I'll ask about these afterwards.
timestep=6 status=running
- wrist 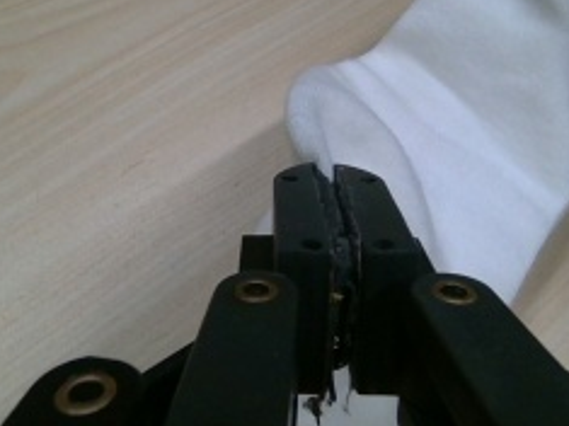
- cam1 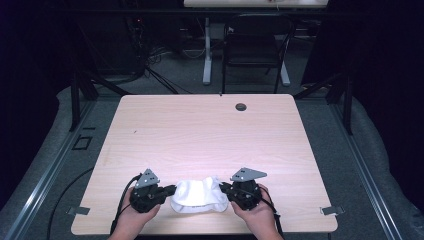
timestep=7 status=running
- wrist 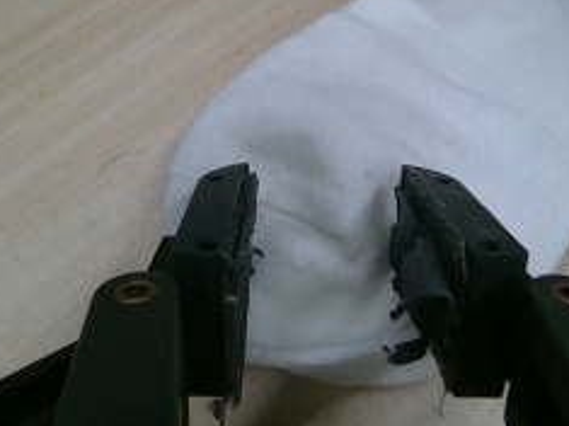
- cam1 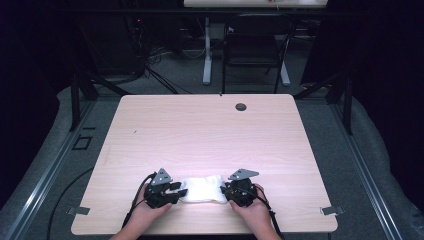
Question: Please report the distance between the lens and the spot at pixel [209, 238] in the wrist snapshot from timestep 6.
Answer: about 0.171 meters

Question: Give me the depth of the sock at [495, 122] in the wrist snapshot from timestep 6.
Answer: about 0.184 meters

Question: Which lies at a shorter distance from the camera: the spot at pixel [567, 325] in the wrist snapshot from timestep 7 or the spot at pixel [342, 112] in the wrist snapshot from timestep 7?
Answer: the spot at pixel [567, 325] in the wrist snapshot from timestep 7

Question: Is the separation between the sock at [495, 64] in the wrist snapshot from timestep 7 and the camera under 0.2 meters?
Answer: yes

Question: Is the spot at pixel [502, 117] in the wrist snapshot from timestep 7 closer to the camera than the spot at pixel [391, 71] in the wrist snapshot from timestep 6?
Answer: yes

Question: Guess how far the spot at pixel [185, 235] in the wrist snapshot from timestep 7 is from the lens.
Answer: about 0.074 meters

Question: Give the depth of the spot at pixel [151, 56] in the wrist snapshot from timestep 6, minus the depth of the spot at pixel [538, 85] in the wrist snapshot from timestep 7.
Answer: 0.069 meters

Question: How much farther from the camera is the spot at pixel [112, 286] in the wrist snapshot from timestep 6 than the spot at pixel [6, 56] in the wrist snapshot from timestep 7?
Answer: 0.030 meters

